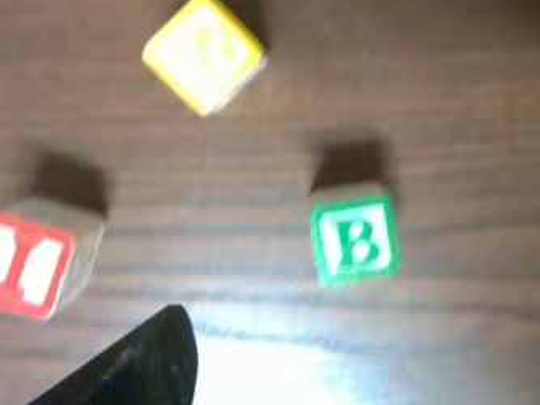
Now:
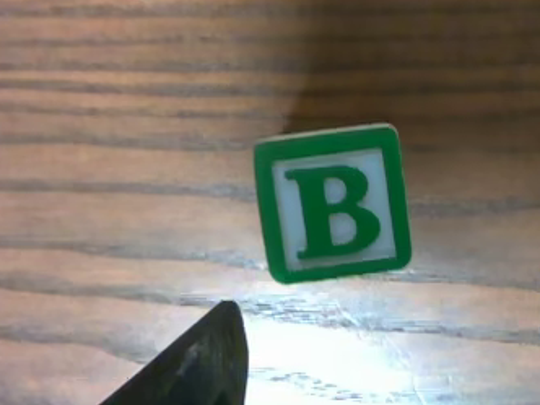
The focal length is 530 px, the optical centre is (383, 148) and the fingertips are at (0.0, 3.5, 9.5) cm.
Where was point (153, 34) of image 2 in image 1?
[226, 135]
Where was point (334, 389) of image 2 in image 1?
[348, 346]
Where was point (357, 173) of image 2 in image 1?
[368, 220]
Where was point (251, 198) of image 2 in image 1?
[294, 232]
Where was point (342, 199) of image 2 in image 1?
[360, 235]
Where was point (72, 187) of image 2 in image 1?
[176, 230]
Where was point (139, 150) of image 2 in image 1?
[220, 206]
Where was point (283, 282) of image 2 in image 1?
[329, 285]
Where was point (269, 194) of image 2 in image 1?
[318, 234]
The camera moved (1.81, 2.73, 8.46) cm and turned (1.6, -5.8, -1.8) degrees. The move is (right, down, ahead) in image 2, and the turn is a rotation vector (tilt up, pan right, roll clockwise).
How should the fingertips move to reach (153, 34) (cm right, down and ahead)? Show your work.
Match in image 1: (226, 135)
Lens distortion: small
Corrected for the turn = (226, 135) rotated by (-1.6, 5.8, 1.8) degrees = (283, 146)
Disparity in x = 283 - 153 = 130 px
Pixels from centre = 283 - 383 = -100 px
Depth = (focal length * move right - pixels from centre * move ahead) / disparity = (530 * 1.81 - (-100) * 8.46) / 130 = (959.3 - (-846)) / 130 = 1805.3 / 130 = 13.9 cm
Right of the camera = (x - centre x) * depth / focal length = (153 - 383) * 13.9 / 530 = -6.0 cm
Down from the camera = (y - centre y) * depth / focal length = (34 - 148) * 13.9 / 530 = -3.0 cm
From the fingertips = (right, down, depth) - fingertips = (-6.0, -3.0, 13.9) - (0.0, 3.5, 9.5) = (-6.0, -6.5, 4.4) cm
If I closed now, would that point be between the fingertips? no
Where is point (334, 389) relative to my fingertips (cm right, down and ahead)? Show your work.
Match in image 1: (348, 346)
Lens distortion: small
Corrected for the turn = (348, 346) rotated by (-1.6, 5.8, 1.8) degrees = (395, 362)
Disparity in x = 395 - 334 = 61 px
Pixels from centre = 395 - 383 = 12 px
Depth = (focal length * move right - pixels from centre * move ahead) / disparity = (530 * 1.81 - 12 * 8.46) / 61 = (959.3 - 101.52) / 61 = 857.78 / 61 = 14.1 cm
Right of the camera = (x - centre x) * depth / focal length = (334 - 383) * 14.1 / 530 = -1.3 cm
Down from the camera = (y - centre y) * depth / focal length = (389 - 148) * 14.1 / 530 = 6.4 cm
From the fingertips = (right, down, depth) - fingertips = (-1.3, 6.4, 14.1) - (0.0, 3.5, 9.5) = (-1.3, 2.9, 4.6) cm
If I closed now, would that point be between the fingertips? no
